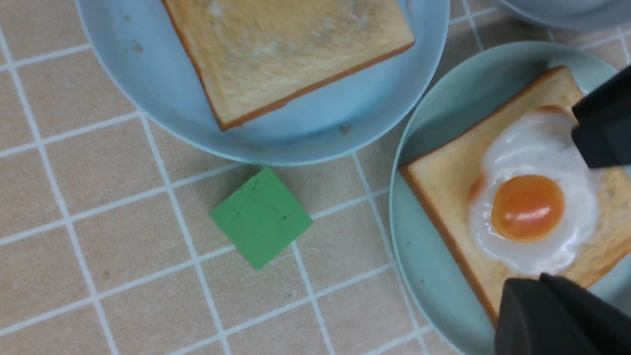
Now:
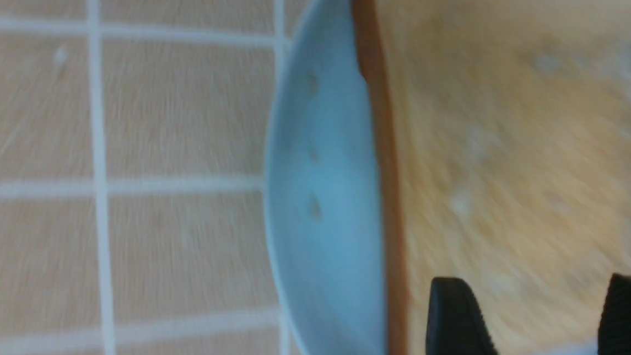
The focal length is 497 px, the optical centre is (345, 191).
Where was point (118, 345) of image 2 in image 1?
[49, 153]
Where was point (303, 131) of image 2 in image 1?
[115, 6]
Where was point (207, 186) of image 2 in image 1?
[73, 56]
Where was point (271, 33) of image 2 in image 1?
out of view
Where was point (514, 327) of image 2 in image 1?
[283, 74]
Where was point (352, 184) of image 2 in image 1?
[162, 32]
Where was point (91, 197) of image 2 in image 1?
[11, 77]
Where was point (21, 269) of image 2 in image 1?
out of view
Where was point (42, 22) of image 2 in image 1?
out of view
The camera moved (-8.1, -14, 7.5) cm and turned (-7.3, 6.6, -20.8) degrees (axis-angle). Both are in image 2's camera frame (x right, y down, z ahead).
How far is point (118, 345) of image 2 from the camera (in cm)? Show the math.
Match in image 1: (49, 153)
Lens distortion: small
Without the rotation = (49, 153) rotated by (7.3, -6.6, 20.8) degrees = (4, -43)
Disparity in y = -43 − 345 = -388 px
Pixels from centre = -43 − 191 = -234 px
Depth = (focal length × move down − pixels from centre × move ahead) ÷ disparity = (497 × (-14) − (-234) × 7.5) ÷ (-388) = (-6958 − (-1755)) ÷ (-388) = -5203 ÷ (-388) = 13.4 cm
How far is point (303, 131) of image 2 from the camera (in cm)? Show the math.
Match in image 1: (115, 6)
Lens distortion: small
Without the rotation = (115, 6) rotated by (7.3, -6.6, 20.8) degrees = (129, -174)
Disparity in y = -174 − 131 = -305 px
Pixels from centre = -174 − 191 = -365 px
Depth = (focal length × move down − pixels from centre × move ahead) ÷ disparity = (497 × (-14) − (-365) × 7.5) ÷ (-305) = (-6958 − (-2737.5)) ÷ (-305) = -4220.5 ÷ (-305) = 13.8 cm
